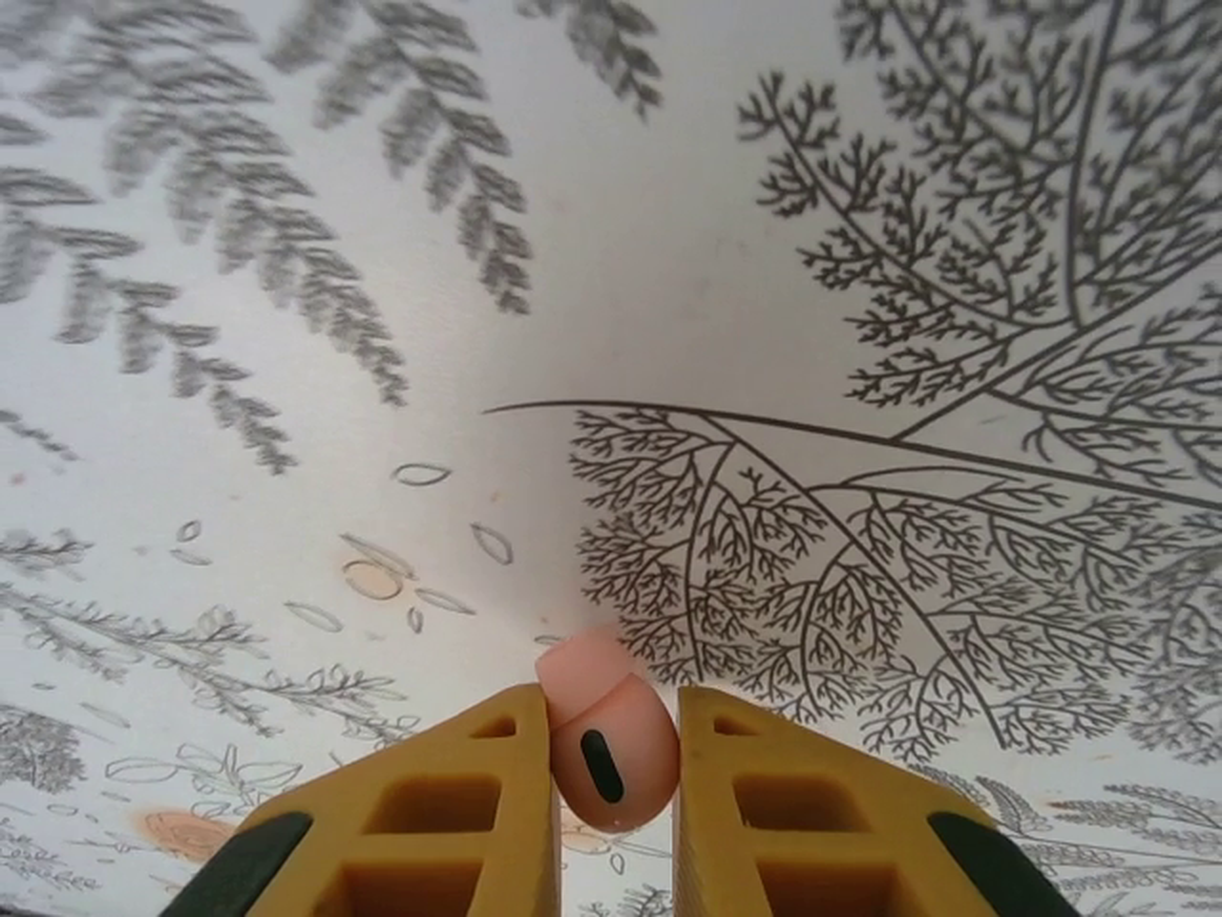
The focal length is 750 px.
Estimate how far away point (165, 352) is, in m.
0.078
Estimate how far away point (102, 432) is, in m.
0.087
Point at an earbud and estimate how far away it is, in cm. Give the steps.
Position in the image: (613, 730)
Edge pixels: (560, 644), (647, 820)
Size in the image = sqrt((647 - 560)^2 + (820 - 644)^2) = 196 px
Physical size ≈ 2.3 cm
Depth = focal length * physical size / size in the image = 750 * 2.3 / 196 = 8.8 cm
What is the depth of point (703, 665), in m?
0.097
